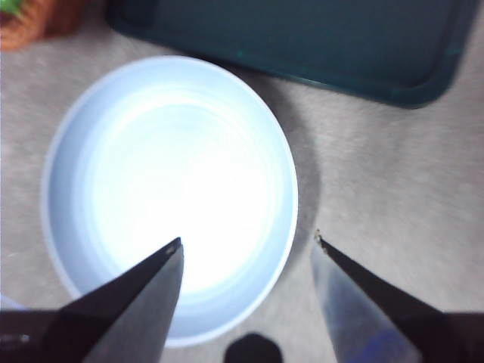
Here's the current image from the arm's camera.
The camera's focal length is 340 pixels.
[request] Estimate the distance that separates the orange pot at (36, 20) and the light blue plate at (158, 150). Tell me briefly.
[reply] Straight-line distance, the orange pot at (36, 20) to the light blue plate at (158, 150): 0.117 metres.
